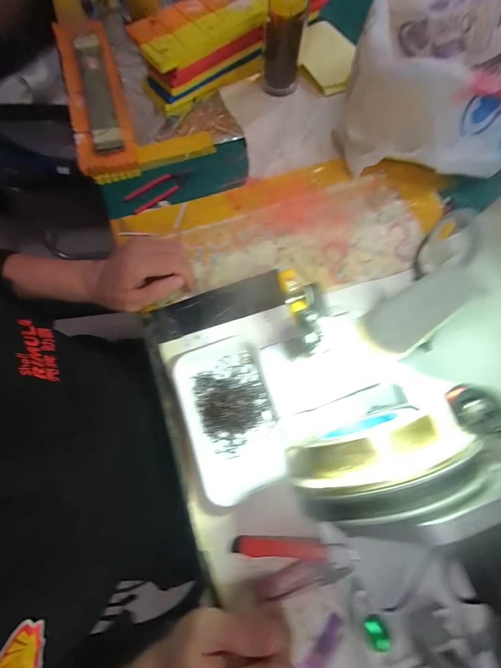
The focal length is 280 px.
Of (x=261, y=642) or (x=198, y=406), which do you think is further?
(x=198, y=406)

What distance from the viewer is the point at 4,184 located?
844 millimetres

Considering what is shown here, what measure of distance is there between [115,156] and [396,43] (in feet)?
1.584

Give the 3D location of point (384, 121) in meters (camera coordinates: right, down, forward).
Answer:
(0.180, -0.286, 0.380)

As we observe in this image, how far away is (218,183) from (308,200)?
5.69 inches

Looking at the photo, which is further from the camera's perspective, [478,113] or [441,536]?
[478,113]

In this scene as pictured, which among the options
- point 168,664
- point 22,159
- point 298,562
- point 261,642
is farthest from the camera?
point 22,159

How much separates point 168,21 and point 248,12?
0.136m

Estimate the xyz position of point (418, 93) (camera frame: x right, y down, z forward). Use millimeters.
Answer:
(202, -290, 340)

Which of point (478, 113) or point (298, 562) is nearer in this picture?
point (298, 562)

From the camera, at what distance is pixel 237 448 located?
0.327 metres

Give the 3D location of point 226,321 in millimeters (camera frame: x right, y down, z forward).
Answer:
(-31, -17, 373)

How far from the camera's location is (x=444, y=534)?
0.132 m

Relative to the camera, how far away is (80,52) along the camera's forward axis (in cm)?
46.7

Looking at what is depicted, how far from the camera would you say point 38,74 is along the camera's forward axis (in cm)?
64.9

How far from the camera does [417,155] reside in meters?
0.401

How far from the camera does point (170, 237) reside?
0.415 m

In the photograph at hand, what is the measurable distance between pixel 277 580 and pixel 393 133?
22.03 inches

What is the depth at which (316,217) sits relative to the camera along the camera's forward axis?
0.429 metres

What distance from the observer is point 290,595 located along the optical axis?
10.96 inches

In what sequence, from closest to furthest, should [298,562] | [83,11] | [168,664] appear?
[168,664], [298,562], [83,11]

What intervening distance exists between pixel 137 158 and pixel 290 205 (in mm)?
259

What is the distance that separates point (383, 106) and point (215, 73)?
1.026ft
